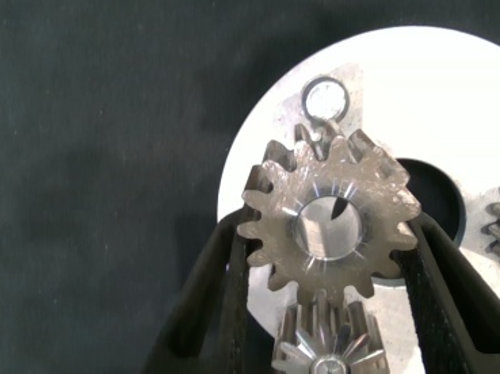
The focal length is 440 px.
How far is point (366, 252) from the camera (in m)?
0.10
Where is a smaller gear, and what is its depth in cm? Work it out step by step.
Position in the image: (328, 350)
Opposite edges: (272, 362), (383, 354)
Size in pixels = sqrt((383 - 272)**2 + (362 - 354)**2) = 111 px
Actual size ~ 4.0 cm
Distance = focal length * actual size / size in pixels = 440 * 4.0 / 111 = 15.9 cm
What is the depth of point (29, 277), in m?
0.19
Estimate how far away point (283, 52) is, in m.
0.16
